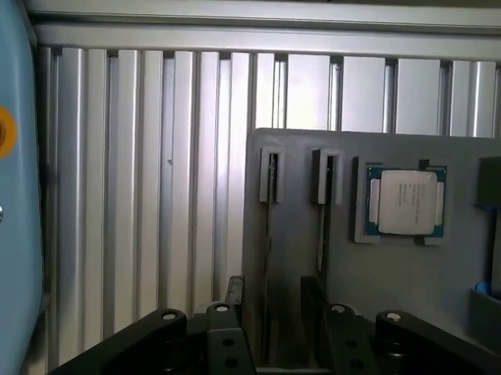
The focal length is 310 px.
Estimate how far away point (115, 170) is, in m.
0.224
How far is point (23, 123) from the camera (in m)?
0.185
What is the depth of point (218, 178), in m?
0.223
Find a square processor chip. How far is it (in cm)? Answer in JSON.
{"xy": [404, 201], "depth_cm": 20.1}
